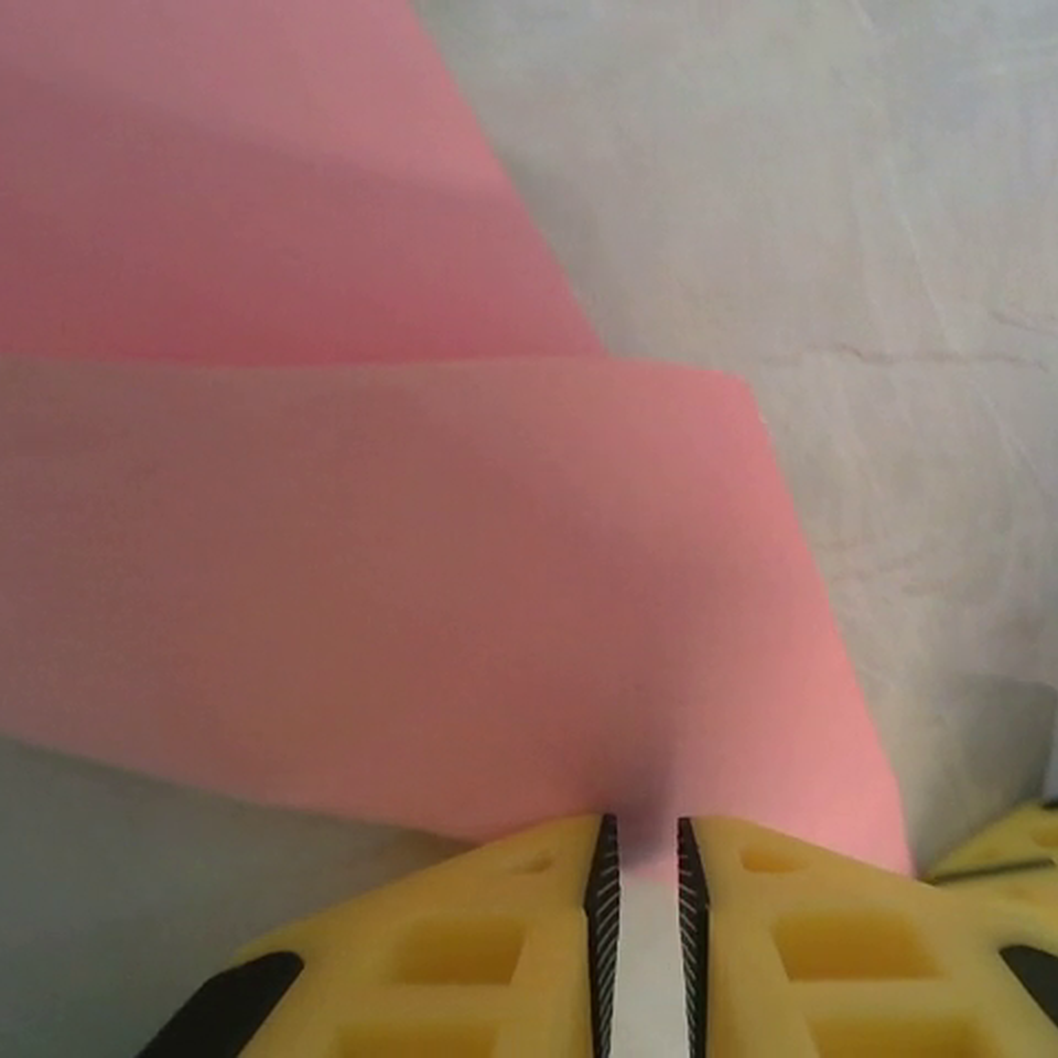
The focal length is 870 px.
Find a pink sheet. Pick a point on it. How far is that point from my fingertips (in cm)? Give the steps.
Where the fingertips would meet: at (647, 859), depth ~ 9.3 cm
Pink sheet: at (468, 596), depth ~ 7.6 cm
Forward = object depth - fingertip depth = 7.6 - 9.3 = -1.7 cm
Right of the fingertips ~ -1.6 cm
Down from the fingertips ~ -3.0 cm
Distance = sqrt(forward**2 + right**2 + down**2) = sqrt((-1.7)**2 + (-1.6)**2 + (-3.0)**2) = 3.8 cm
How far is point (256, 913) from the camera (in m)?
0.077
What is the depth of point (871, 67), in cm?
11.5
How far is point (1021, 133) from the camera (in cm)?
14.0
